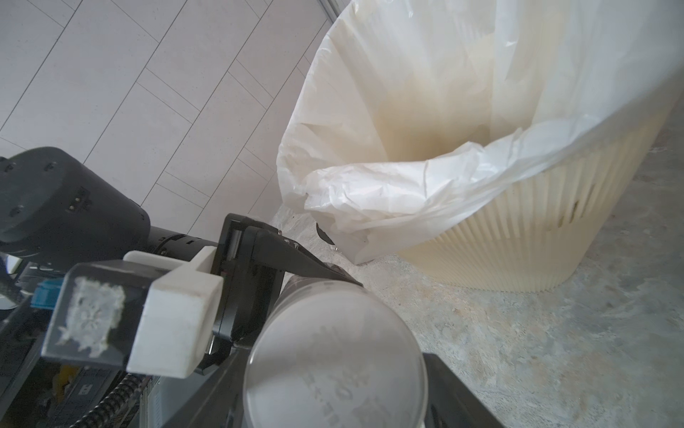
Depth-wise, the bin @ (518, 245) exceeds the spot at pixel (202, 405) by 117 millimetres.
From the look of it, the whitish lid @ (333, 355) is 81 millimetres from the camera.
Between the spot at pixel (500, 125) and the spot at pixel (428, 193), the one that comes first in depth is the spot at pixel (428, 193).
Of the spot at pixel (366, 393) and the spot at pixel (417, 242), the more distant from the viewpoint is the spot at pixel (417, 242).
